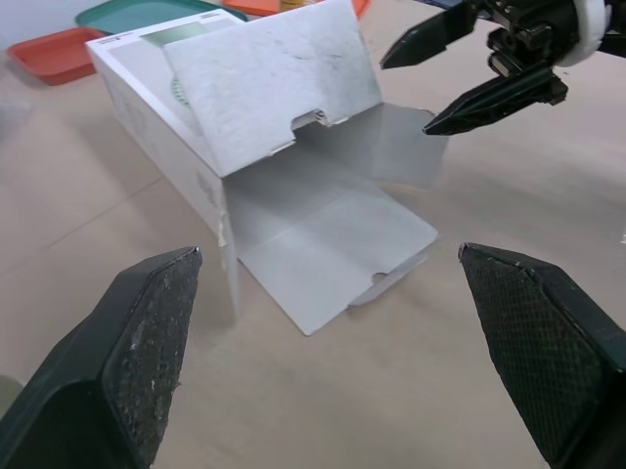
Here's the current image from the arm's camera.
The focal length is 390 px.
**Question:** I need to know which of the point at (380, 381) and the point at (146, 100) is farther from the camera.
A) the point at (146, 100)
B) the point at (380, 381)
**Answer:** A

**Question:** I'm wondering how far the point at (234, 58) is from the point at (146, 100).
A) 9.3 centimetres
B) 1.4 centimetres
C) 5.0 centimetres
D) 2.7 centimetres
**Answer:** A

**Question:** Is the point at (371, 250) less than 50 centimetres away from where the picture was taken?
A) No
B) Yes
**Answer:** B

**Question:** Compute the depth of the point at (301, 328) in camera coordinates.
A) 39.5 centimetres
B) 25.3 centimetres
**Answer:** B

